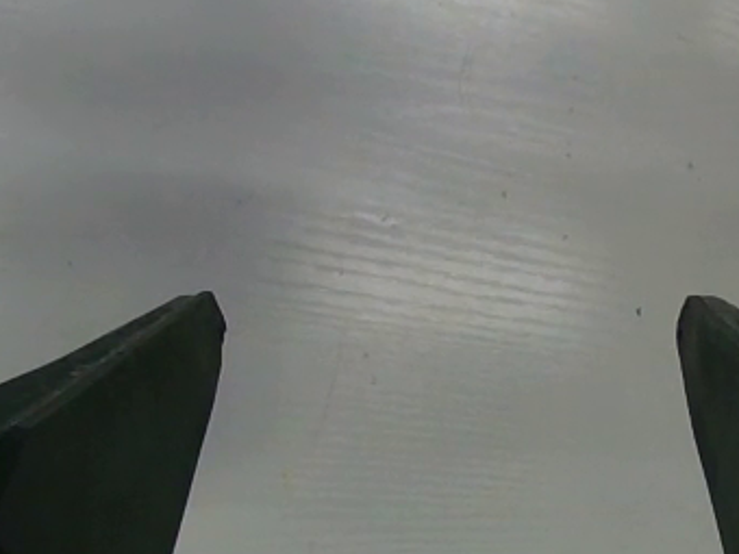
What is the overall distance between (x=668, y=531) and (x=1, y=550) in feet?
0.767

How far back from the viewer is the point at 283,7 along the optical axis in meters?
0.189

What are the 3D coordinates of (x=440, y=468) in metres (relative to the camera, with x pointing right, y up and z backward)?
(0.020, -0.053, -0.241)

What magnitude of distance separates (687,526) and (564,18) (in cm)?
17.3

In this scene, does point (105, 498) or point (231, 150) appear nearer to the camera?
point (105, 498)

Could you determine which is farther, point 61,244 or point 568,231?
point 568,231

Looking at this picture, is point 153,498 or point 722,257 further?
point 722,257

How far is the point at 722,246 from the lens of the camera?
0.243 metres

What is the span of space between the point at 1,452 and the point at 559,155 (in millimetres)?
162

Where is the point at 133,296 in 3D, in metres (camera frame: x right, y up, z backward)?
(-0.053, -0.004, -0.203)

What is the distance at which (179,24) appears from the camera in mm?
185

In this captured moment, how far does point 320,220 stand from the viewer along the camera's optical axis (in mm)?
208

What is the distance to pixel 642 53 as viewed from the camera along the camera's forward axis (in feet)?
0.706

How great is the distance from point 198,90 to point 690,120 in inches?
5.16

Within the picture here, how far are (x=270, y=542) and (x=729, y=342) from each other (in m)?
0.152

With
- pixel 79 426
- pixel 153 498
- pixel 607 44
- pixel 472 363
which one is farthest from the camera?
pixel 472 363

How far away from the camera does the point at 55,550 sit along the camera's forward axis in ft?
0.336

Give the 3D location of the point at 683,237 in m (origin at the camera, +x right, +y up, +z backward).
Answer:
(0.091, 0.011, -0.238)

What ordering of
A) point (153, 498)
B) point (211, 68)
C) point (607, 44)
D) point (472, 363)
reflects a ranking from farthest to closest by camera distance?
point (472, 363)
point (607, 44)
point (211, 68)
point (153, 498)

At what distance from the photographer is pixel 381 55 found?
0.650ft

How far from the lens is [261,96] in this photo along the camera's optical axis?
195 millimetres

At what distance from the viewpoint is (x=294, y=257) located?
0.209 meters

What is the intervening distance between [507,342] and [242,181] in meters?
0.085
